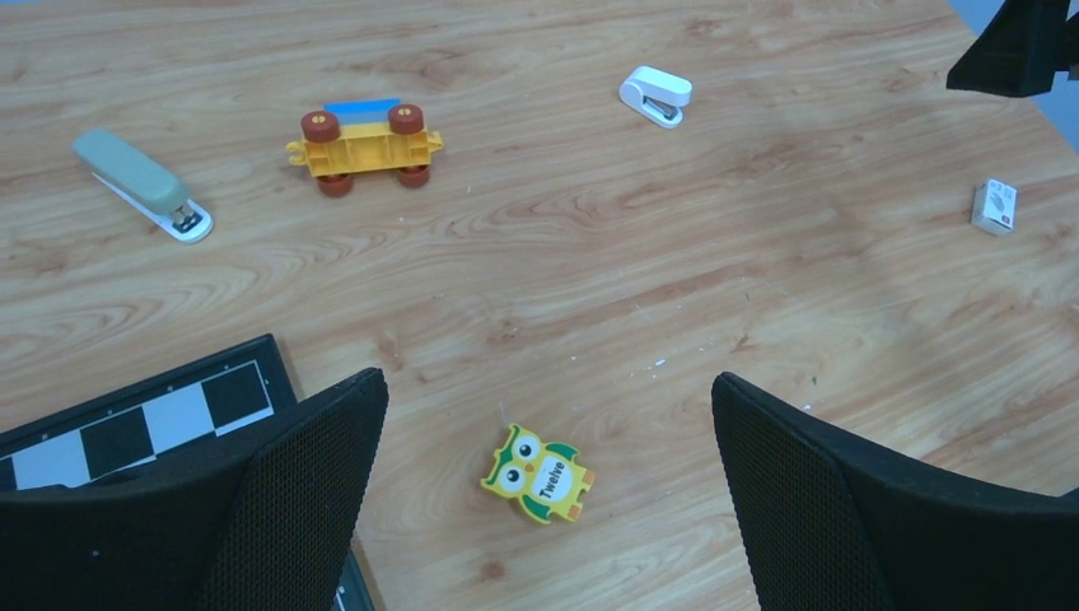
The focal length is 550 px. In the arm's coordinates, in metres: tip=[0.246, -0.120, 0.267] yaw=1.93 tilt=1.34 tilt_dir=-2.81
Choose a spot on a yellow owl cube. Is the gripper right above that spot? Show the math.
Yellow owl cube: pixel (537, 476)
Spot straight below the gripper: (499, 502)
Gap right in the picture ≈ 0.024 m
Gap up in the picture ≈ 0.016 m
Picture right, in the arm's axes = (cos(yaw), sin(yaw)) = (cos(1.93), sin(1.93)) = (-0.352, 0.936)
Picture up, in the arm's axes = (-sin(yaw), cos(yaw)) = (-0.936, -0.352)
Move = gap right × picture right + gap up × picture up = 0.024 × (-0.352, 0.936) + 0.016 × (-0.936, -0.352) = (-0.023, 0.017) m
Target = tip + move = (0.246, -0.120) + (-0.023, 0.017) = (0.223, -0.103) m
Length of the move = √((-0.023)² + 0.017²) = 0.029 m
Lined up (within 0.02 m)? 0.029 ≥ 0.02, so no
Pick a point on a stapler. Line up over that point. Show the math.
Stapler: pixel (653, 92)
Spot straight below the gripper: (499, 502)
Gap right in the picture ≈ 0.120 m
Gap up in the picture ≈ 0.370 m
Picture right, in the arm's axes = (cos(yaw), sin(yaw)) = (cos(1.93), sin(1.93)) = (-0.352, 0.936)
Picture up, in the arm's axes = (-sin(yaw), cos(yaw)) = (-0.936, -0.352)
Move = gap right × picture right + gap up × picture up = 0.120 × (-0.352, 0.936) + 0.370 × (-0.936, -0.352) = (-0.389, -0.018) m
Target = tip + move = (0.246, -0.120) + (-0.389, -0.018) = (-0.143, -0.138) m
Length of the move = √((-0.389)² + (-0.018)²) = 0.389 m
Lined up before the move (within 0.02 m)? 0.389 ≥ 0.02, so no
